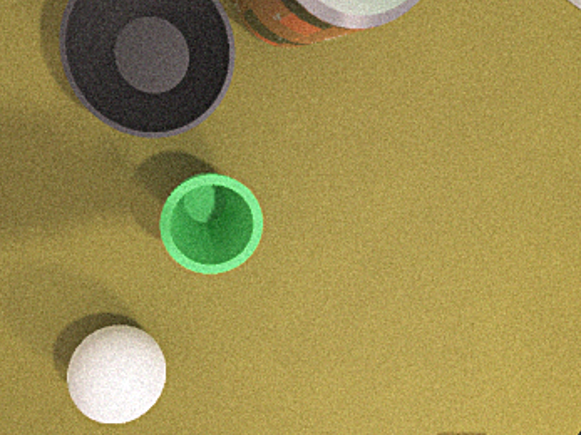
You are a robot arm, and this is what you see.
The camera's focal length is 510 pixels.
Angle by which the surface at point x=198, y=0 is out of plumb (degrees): 21
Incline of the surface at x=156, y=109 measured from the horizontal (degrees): 62
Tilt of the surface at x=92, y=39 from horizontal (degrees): 62
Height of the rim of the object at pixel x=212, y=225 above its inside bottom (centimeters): 5.4
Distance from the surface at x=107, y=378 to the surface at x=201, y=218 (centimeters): 10.7
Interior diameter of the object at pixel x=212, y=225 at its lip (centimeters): 4.3
